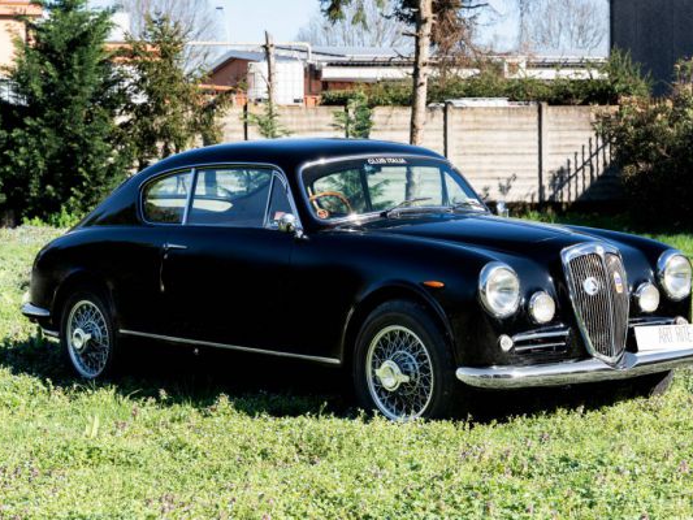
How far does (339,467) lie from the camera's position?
5.77 metres

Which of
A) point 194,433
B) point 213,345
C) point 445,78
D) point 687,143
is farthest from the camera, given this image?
point 445,78

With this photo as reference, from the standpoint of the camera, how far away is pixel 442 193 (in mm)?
8175

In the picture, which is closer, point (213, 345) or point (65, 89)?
point (213, 345)

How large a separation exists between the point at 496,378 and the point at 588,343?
677mm

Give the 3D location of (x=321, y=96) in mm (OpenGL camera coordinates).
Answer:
(-629, 4155, -31537)

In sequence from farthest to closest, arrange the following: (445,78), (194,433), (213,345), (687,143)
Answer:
1. (445,78)
2. (687,143)
3. (213,345)
4. (194,433)

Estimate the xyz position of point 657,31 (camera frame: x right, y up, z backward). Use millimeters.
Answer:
(8398, 6167, -33404)

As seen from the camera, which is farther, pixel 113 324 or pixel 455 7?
pixel 455 7

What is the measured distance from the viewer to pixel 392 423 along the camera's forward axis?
6.56m

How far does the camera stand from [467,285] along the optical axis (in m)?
6.60

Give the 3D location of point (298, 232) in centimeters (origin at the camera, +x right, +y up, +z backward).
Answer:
(-29, 17, -753)

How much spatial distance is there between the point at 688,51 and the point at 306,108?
13227mm

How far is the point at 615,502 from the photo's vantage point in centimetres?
509

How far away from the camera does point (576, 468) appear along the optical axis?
5.58 m

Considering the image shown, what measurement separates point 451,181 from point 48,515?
4068 mm

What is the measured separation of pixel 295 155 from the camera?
7823 mm

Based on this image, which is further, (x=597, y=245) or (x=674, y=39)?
(x=674, y=39)

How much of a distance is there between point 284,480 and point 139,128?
1717 centimetres

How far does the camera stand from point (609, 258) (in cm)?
711

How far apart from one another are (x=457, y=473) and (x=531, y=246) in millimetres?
1856

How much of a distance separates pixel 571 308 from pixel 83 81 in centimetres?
1639

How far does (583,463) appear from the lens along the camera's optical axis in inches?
221
